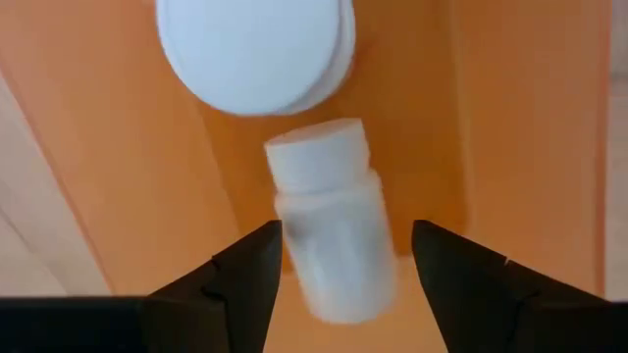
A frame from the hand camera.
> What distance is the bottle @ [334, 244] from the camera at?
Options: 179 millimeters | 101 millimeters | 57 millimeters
101 millimeters
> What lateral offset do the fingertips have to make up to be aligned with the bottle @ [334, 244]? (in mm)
5 millimeters to the left
